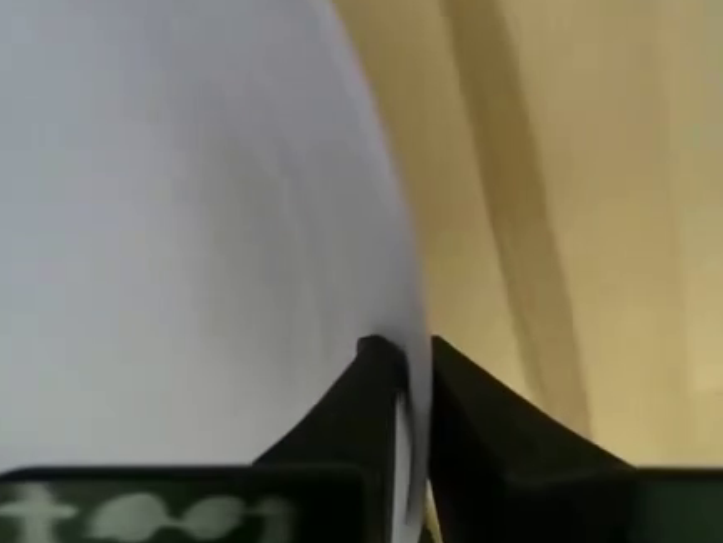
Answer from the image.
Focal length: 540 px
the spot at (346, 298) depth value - 14.1 centimetres
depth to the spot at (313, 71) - 12.9 centimetres
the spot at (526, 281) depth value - 14.8 centimetres
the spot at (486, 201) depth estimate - 14.1 centimetres
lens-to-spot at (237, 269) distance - 15.1 centimetres
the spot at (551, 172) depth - 13.6 centimetres
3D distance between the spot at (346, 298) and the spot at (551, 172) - 6.1 centimetres
